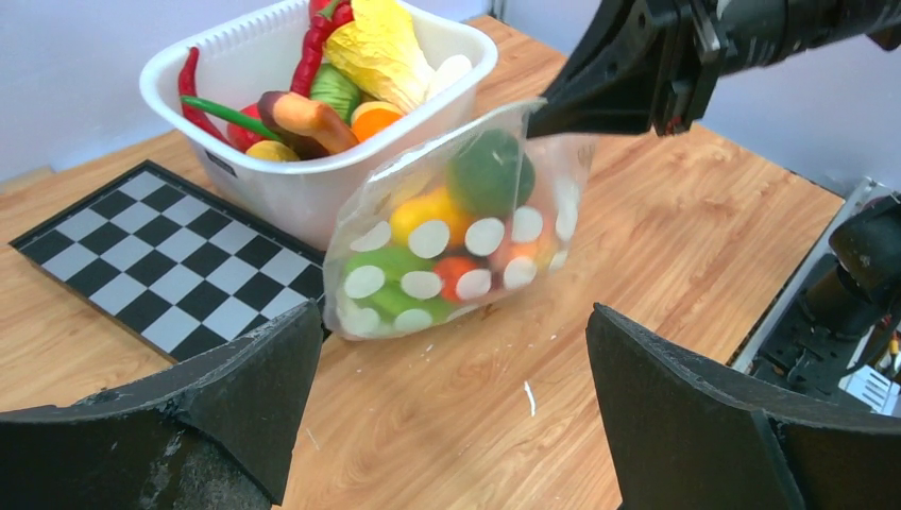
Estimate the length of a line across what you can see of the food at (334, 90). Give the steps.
Actual span ≈ 5.8 cm
Edge pixels: (316, 78), (357, 106)
Span in the image = √((357 - 316)² + (106 - 78)²) = 50 px
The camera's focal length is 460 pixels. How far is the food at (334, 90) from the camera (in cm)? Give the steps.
Depth = focal length × actual span / span in the image = 460 × 5.8 / 50 = 53.4 cm
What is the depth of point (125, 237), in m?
0.464
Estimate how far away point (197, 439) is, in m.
0.077
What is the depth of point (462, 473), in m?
0.380
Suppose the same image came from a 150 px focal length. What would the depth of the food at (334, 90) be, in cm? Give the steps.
Depth = focal length × actual span / span in the image = 150 × 5.8 / 50 = 17.4 cm
